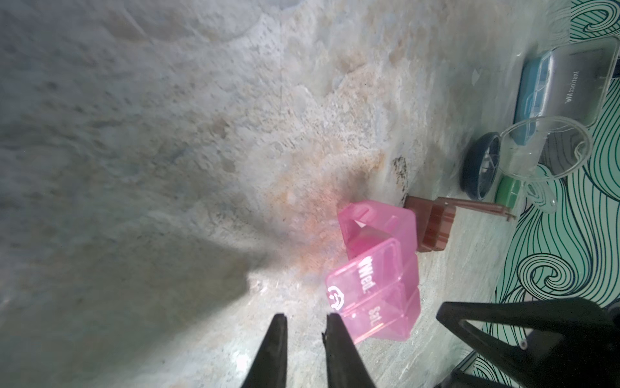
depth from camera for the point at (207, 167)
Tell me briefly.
From where the picture was taken, the point at (207, 167) is about 8.4 centimetres away.
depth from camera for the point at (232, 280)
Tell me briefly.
From where the picture was taken, the point at (232, 280) is about 10.0 centimetres away.
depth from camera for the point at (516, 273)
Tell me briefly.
From where the picture was taken, the point at (516, 273) is about 60.4 centimetres away.
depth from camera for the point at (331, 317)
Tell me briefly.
From where the picture was taken, the point at (331, 317) is about 8.8 centimetres away.
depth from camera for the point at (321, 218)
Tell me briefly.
From where the picture was taken, the point at (321, 218) is about 12.5 centimetres away.
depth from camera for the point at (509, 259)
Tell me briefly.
From where the picture was taken, the point at (509, 259) is about 61.7 centimetres away.
